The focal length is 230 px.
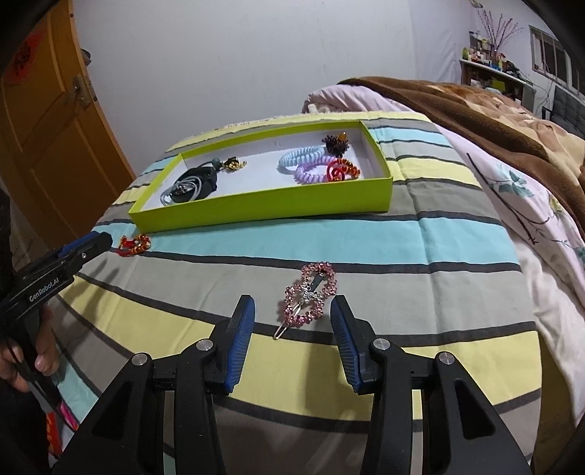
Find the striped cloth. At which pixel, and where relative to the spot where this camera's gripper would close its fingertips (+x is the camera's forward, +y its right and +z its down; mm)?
(420, 249), offset (19, 95, -34)

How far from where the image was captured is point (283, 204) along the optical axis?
184mm

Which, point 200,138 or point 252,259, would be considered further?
point 200,138

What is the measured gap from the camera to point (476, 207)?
0.158 metres

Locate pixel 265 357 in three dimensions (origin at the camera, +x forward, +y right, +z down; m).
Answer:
(0.122, -0.015, 0.067)

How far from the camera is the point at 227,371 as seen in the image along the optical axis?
0.223 ft

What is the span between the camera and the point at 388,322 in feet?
0.399

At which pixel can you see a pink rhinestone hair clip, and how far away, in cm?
(309,294), 14.3 cm

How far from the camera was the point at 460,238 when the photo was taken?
143 millimetres

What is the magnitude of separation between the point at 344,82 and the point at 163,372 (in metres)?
0.811

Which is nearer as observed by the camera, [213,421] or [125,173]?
[213,421]

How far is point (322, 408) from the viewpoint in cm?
9.6

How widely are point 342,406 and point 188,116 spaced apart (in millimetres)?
1379

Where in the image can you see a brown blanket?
(471, 111)

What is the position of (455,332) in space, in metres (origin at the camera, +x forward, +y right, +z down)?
(0.103, 0.100, 0.053)

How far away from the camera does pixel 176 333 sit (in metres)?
0.142

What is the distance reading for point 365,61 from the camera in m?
1.043

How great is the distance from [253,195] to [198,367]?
14.1cm

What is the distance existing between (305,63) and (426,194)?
1.299 m
